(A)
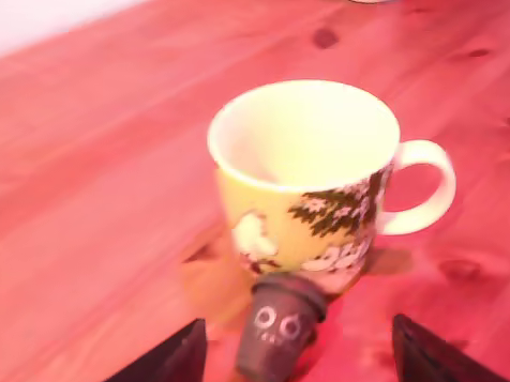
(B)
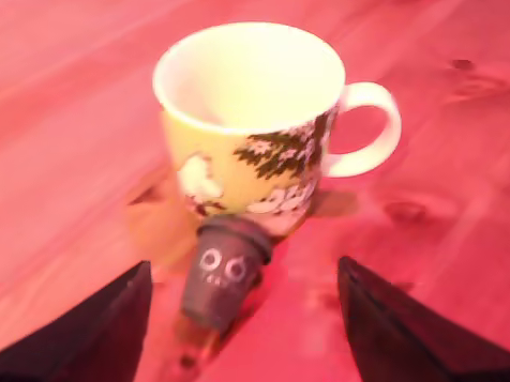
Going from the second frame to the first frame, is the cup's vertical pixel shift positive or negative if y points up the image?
Negative.
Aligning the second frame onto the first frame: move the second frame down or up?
Down.
